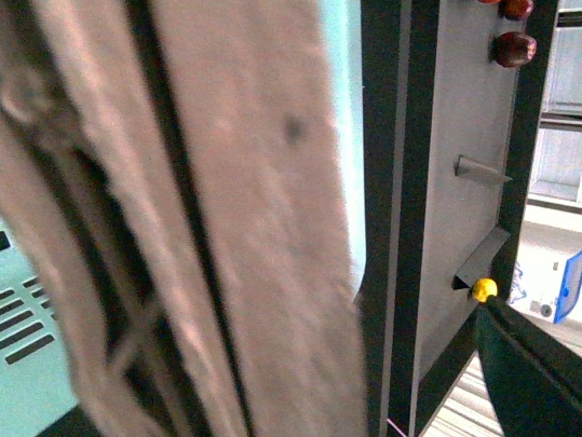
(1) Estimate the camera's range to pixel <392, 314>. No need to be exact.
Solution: 678 mm.
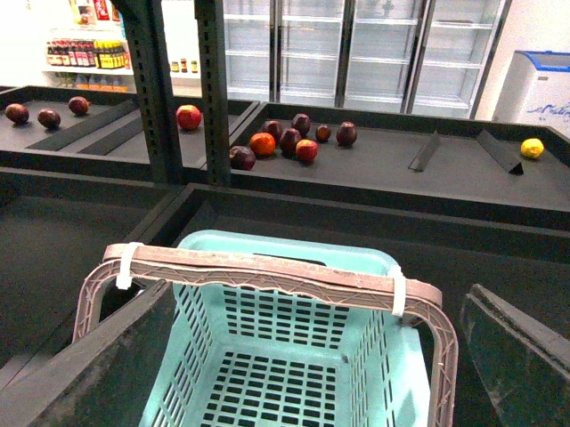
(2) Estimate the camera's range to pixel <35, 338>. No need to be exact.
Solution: 520 mm.
